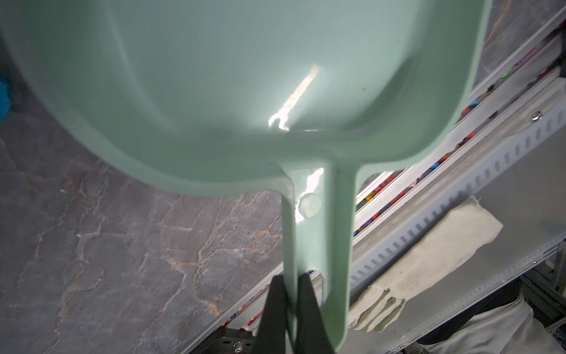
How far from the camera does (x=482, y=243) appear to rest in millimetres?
277

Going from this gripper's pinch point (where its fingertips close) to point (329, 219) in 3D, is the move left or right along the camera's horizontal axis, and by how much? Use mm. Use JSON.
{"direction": "right", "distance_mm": 19}

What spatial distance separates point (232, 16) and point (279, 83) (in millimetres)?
26

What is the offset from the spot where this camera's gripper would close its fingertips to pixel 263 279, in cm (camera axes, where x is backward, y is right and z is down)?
(-11.7, -2.4, 5.4)

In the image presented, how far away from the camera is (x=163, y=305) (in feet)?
0.624

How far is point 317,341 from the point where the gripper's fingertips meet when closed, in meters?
0.038

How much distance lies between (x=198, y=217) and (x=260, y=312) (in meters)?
0.168

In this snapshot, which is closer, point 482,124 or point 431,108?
point 431,108

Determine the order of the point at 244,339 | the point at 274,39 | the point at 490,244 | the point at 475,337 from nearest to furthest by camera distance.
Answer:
the point at 274,39
the point at 244,339
the point at 490,244
the point at 475,337

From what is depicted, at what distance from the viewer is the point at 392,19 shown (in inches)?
3.41

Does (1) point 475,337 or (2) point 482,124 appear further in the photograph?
(1) point 475,337

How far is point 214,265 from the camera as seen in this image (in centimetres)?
17.9

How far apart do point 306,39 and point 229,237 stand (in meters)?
0.144

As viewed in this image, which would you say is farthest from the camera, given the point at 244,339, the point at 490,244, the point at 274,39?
the point at 490,244

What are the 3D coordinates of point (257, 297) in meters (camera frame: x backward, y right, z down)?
(-0.227, -0.033, 0.131)

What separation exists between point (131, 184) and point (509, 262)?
2.040 ft

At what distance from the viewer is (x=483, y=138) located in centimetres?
18.9

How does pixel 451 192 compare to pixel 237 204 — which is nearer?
pixel 237 204

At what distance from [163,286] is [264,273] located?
0.299 ft

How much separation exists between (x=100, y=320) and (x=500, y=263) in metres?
0.614

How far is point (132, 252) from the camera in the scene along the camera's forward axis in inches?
5.84

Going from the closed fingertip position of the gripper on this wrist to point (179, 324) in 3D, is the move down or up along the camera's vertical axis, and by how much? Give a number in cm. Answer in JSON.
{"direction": "down", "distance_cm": 10.0}

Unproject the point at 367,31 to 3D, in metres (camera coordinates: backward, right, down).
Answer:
(-0.086, 0.035, -0.057)

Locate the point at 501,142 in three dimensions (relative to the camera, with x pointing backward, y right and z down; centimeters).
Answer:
(-19.4, 21.1, -2.9)

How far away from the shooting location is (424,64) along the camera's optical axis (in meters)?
0.092

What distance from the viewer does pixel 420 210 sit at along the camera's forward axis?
21.9 centimetres

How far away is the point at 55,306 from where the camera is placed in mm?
157
